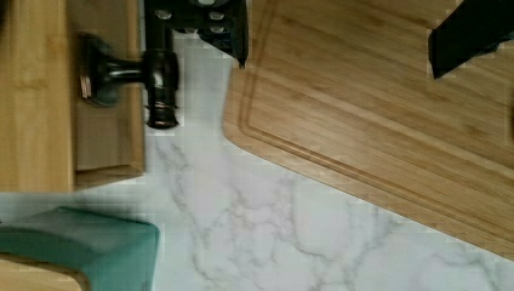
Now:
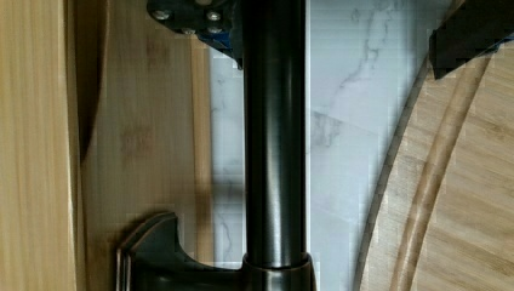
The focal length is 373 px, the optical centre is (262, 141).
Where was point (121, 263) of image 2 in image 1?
[87, 41]
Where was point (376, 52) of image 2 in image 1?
out of view
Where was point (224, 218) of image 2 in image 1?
hidden
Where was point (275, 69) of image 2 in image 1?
out of view
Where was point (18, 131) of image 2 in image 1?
out of view
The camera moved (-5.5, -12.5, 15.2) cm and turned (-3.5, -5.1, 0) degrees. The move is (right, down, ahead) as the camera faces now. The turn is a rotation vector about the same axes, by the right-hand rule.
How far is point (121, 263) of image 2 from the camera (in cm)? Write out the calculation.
Match in image 1: (87, 41)
Lens distortion: small
With the camera's turn undone = (87, 41) rotated by (3.5, 5.1, 0) degrees = (123, 20)
Shift in y = 20 - 263 = -243 px
Pixels from centre = 20 - 141 = -121 px
Depth = (focal length * move down - pixels from centre * move ahead) / shift = (373 * (-12.5) - (-121) * 15.2) / (-243) = (-4662.5 - (-1839.2)) / (-243) = -2823.3 / (-243) = 11.6 cm
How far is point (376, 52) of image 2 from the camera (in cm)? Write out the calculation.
Match in image 1: out of view, so can't triangulate
Estimated depth ≈ 20.3 cm
